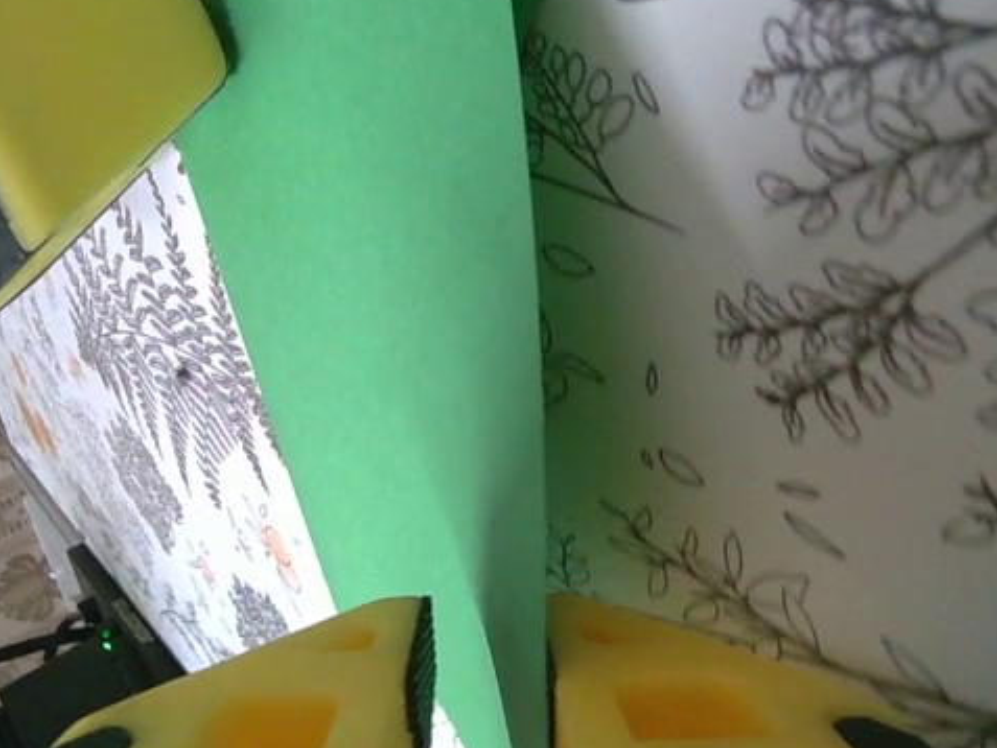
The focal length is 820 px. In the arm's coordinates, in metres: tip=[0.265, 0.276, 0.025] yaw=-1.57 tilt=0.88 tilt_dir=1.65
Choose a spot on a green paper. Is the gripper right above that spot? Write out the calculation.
Green paper: pixel (358, 161)
Spot straight below the gripper: (518, 601)
Gap right in the image ≈ -0.033 m
Gap up in the image ≈ 0.046 m
Image right, in the arm's axes = (cos(yaw), sin(yaw)) = (cos(-1.57), sin(-1.57)) = (0.001, -1.000)
Image up, in the arm's axes = (-sin(yaw), cos(yaw)) = (1.000, 0.001)
Move = gap right × image right + gap up × image up = -0.033 × (0.001, -1.000) + 0.046 × (1.000, 0.001) = (0.046, 0.033) m
New position = tip + move = (0.265, 0.276) + (0.046, 0.033) = (0.311, 0.309) m
Distance to move = √(0.046² + 0.033²) = 0.057 m
Lined up (within 0.02 m)? 0.057 ≥ 0.02, so no
